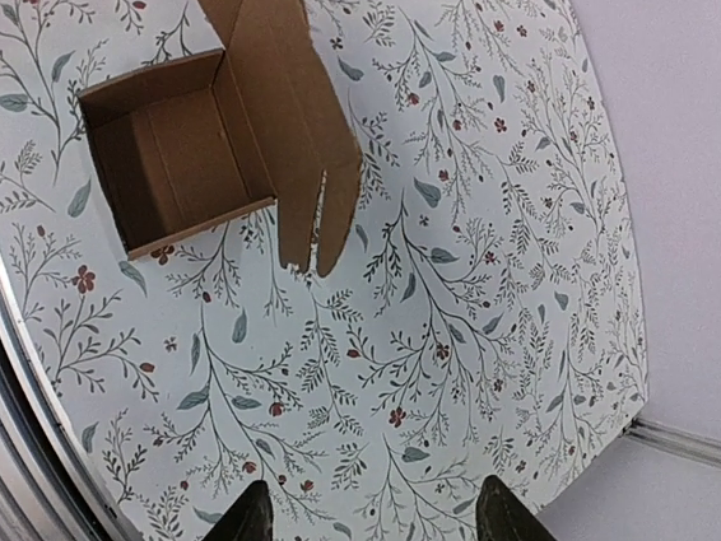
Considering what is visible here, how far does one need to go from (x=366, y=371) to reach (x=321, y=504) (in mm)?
134

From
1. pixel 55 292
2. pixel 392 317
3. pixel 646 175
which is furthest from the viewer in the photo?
pixel 646 175

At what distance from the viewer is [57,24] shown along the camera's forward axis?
24.4 cm

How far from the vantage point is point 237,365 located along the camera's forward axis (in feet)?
1.059

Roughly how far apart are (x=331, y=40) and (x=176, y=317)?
265mm

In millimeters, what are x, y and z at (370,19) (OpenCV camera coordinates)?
(8, -234, 359)

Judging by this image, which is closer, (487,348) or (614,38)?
(487,348)

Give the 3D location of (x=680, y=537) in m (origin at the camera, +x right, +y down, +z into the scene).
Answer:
(0.436, 0.365, 0.400)

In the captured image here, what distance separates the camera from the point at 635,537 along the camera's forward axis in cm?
44.0

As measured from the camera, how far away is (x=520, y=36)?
0.444 m

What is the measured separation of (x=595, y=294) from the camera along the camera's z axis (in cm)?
51.5

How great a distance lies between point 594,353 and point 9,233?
0.648 metres

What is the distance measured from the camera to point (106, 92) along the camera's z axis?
22.4cm

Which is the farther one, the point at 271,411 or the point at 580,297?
the point at 580,297

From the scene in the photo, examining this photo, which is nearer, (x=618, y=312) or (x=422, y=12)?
(x=422, y=12)

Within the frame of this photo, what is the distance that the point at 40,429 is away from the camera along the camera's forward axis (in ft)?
0.850

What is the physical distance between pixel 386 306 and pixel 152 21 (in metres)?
0.312

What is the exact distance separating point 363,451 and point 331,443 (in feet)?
0.112

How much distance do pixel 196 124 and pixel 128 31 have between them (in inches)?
3.96

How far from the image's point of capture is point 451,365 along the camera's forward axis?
0.412m

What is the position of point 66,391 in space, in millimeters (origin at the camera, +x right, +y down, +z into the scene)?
(-219, 89, 264)

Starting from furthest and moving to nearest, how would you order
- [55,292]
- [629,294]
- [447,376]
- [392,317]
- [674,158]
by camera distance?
[629,294], [674,158], [447,376], [392,317], [55,292]

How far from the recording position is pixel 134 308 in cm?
28.8
